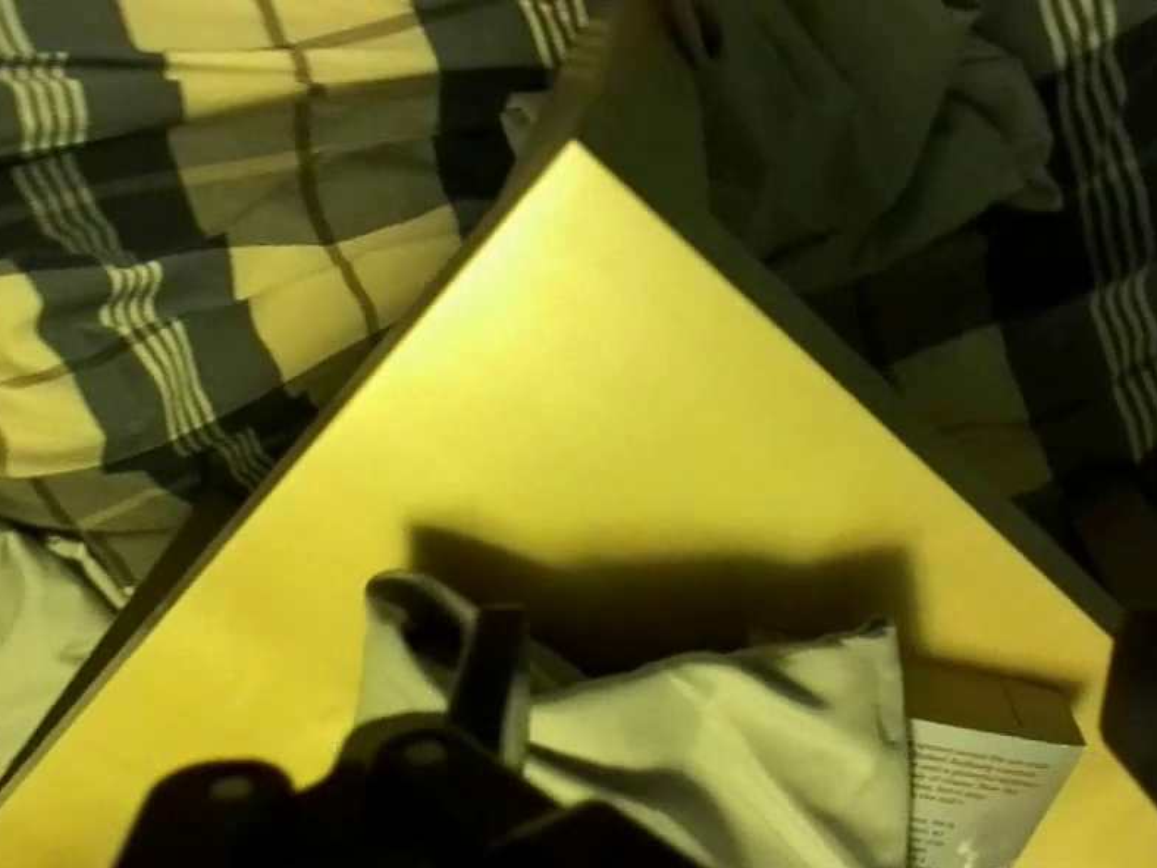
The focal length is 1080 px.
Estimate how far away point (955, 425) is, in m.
0.735
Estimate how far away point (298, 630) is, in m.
0.352
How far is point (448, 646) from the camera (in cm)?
29.9
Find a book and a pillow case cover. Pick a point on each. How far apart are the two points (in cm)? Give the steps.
Book: at (984, 795), depth: about 32.8 cm
Pillow case cover: at (749, 751), depth: about 31.4 cm
Gap in the image plane: about 7.5 cm
Depth gap = 32.8 - 31.4 = 1.4 cm
Straight-line distance = sqrt(gap in the image plane^2 + depth gap^2) = sqrt(7.5^2 + 1.4^2) = 7.6 cm
